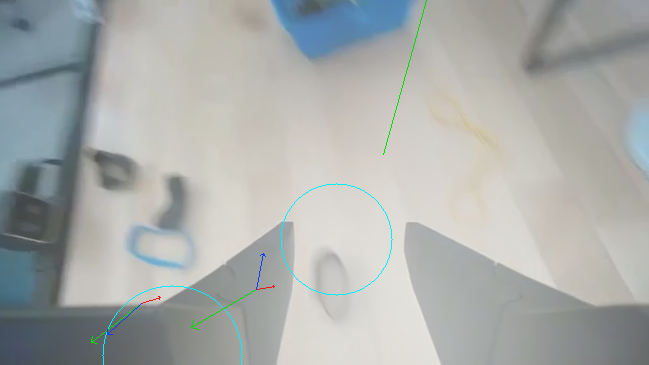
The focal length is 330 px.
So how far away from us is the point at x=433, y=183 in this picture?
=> 11.7 in
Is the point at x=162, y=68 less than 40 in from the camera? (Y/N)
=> Y
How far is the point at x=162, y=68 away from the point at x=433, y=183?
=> 13.9 in
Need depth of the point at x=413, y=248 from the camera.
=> 3.9 in
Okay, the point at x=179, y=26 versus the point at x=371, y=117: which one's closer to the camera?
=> the point at x=371, y=117
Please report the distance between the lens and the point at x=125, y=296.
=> 11.7 in
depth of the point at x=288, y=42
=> 15.6 in
